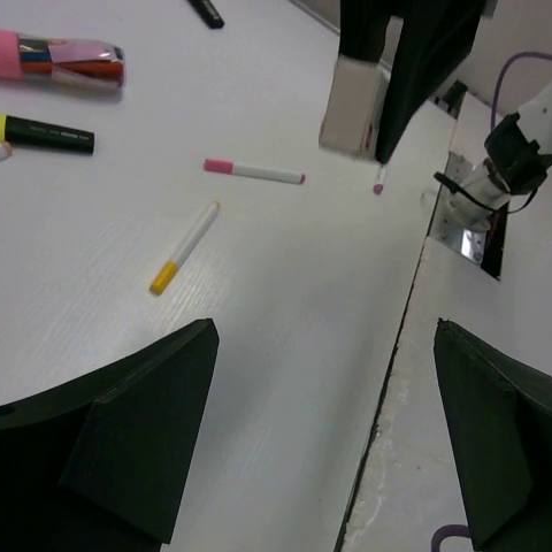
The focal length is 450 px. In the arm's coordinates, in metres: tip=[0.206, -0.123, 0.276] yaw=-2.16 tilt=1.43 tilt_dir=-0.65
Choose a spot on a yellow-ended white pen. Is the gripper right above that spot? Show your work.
Yellow-ended white pen: at (177, 259)
Spot straight below the gripper: (204, 462)
Offset right in the image ≈ -0.052 m
Offset up in the image ≈ 0.179 m
Image right, in the arm's axes = (cos(yaw), sin(yaw)) = (cos(-2.16), sin(-2.16)) = (-0.556, -0.831)
Image up, in the arm's axes = (-sin(yaw), cos(yaw)) = (0.831, -0.556)
Move = offset right · image right + offset up · image up = -0.052 · (-0.556, -0.831) + 0.179 · (0.831, -0.556) = (0.178, -0.056) m
Goal = tip + move = (0.206, -0.123) + (0.178, -0.056) = (0.384, -0.179) m
Length of the move = √(0.178² + (-0.056)²) = 0.187 m
Lined up (within 0.02 m)? 0.187 ≥ 0.02, so no
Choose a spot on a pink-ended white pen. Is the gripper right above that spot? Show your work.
Pink-ended white pen: at (215, 166)
Spot straight below the gripper: (204, 462)
Offset right in the image ≈ -0.033 m, ignoring height (the point only appears right of the landing spot because of the viewpoint)
Offset up in the image ≈ 0.311 m
Image right, in the arm's axes = (cos(yaw), sin(yaw)) = (cos(-2.16), sin(-2.16)) = (-0.556, -0.831)
Image up, in the arm's axes = (-sin(yaw), cos(yaw)) = (0.831, -0.556)
Move = offset right · image right + offset up · image up = -0.033 · (-0.556, -0.831) + 0.311 · (0.831, -0.556) = (0.277, -0.145) m
Goal = tip + move = (0.206, -0.123) + (0.277, -0.145) = (0.483, -0.268) m
Length of the move = √(0.277² + (-0.145)²) = 0.313 m
Lined up (within 0.02 m)? 0.313 ≥ 0.02, so no
